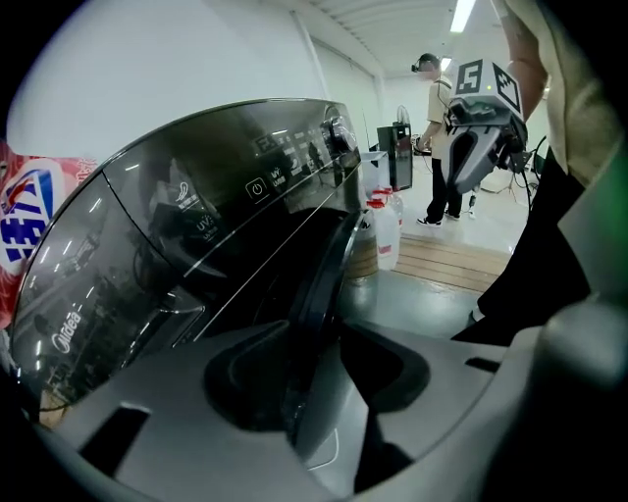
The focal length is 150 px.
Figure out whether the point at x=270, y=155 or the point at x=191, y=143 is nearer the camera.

The point at x=191, y=143

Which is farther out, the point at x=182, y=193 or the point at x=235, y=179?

The point at x=235, y=179

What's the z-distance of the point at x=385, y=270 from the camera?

972mm

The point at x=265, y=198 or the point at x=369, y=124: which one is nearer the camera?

The point at x=265, y=198

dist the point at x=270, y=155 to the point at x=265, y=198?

42mm

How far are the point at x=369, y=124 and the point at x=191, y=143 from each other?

3791mm

